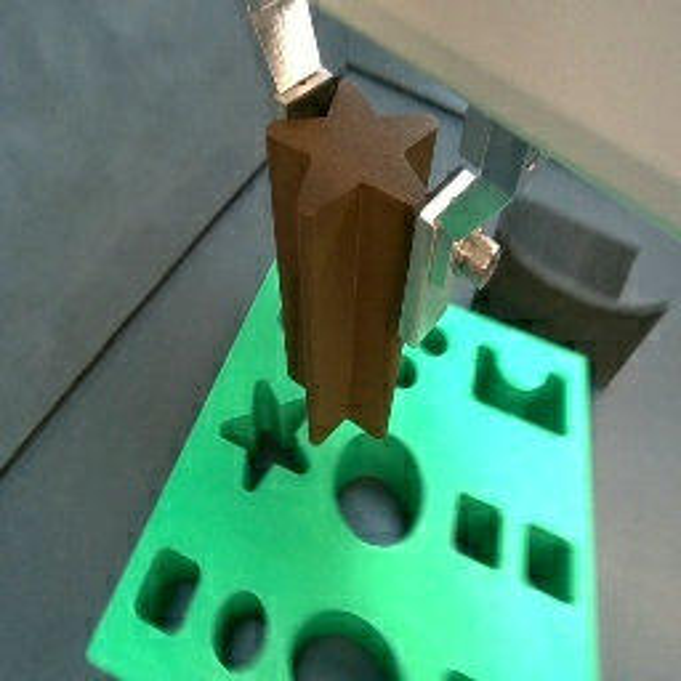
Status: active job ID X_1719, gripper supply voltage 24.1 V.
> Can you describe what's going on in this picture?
A metal gripper is holding a brown star-shaped peg above a bright green board with holes of various shapes. A dark block with a curved cutout sits on the grey surface behind the board.
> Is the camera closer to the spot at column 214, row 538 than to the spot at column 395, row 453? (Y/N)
Y
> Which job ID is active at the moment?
The active job ID is X_1719.
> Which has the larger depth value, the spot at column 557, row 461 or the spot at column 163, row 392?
the spot at column 163, row 392
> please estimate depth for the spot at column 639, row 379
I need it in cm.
about 34.9 cm
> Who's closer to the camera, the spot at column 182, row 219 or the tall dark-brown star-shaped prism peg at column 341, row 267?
the tall dark-brown star-shaped prism peg at column 341, row 267
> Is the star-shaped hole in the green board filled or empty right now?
The star-shaped hole is empty.
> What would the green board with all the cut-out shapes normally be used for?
It is normally used for fitting matching shaped pieces into its holes, like a shape-sorting puzzle.
